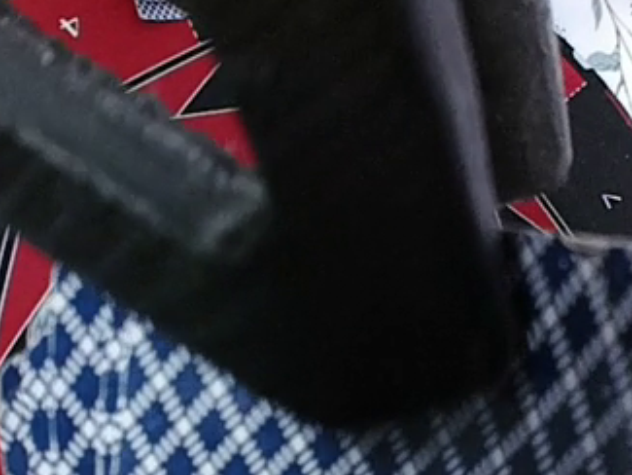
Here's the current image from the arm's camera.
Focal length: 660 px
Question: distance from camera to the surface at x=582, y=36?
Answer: 0.397 m.

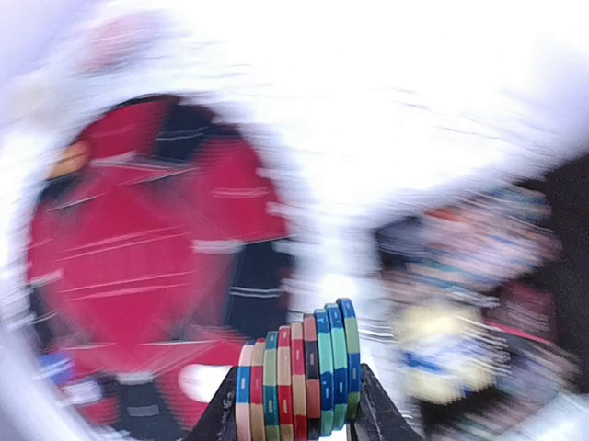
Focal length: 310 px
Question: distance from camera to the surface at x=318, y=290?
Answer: 0.317 m.

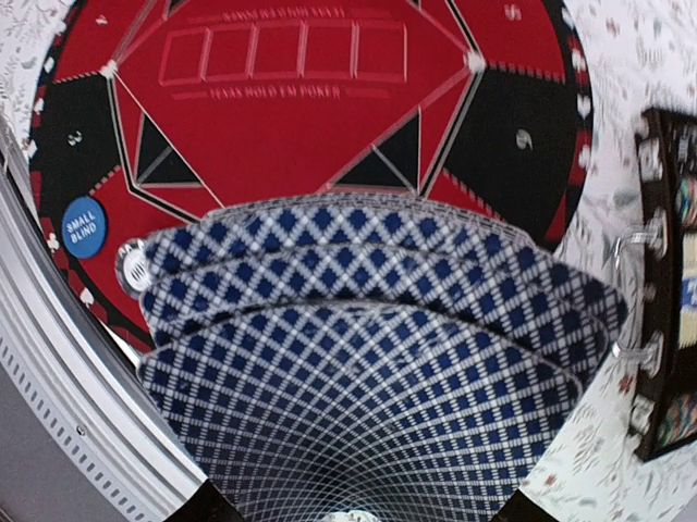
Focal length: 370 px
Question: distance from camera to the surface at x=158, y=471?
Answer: 0.252 m.

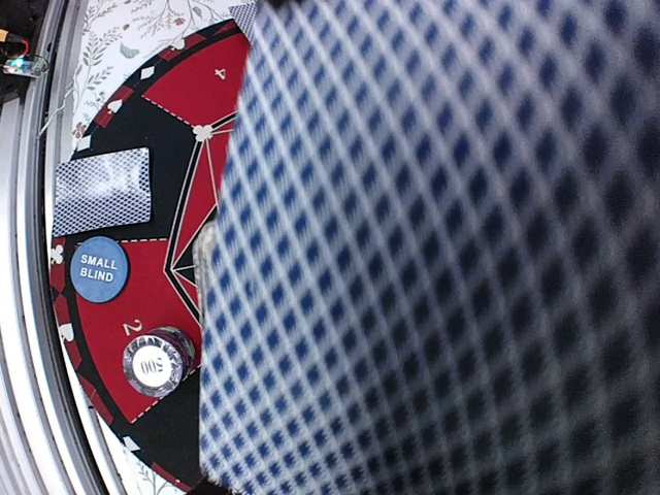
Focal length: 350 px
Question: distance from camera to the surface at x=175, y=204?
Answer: 0.242 m.

